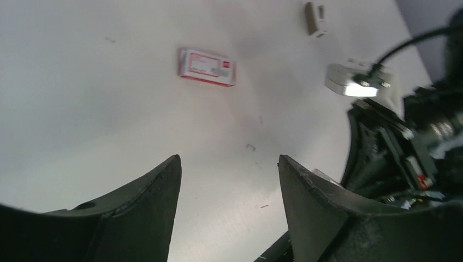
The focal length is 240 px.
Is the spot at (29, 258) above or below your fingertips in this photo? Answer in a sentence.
The spot at (29, 258) appears below the fingertips in the photo.
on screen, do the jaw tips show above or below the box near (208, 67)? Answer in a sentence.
The jaw tips appear below the box near (208, 67) in the image.
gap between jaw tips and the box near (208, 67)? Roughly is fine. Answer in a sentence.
From the fingertips, the distance to the box near (208, 67) comes to 0.21 m.
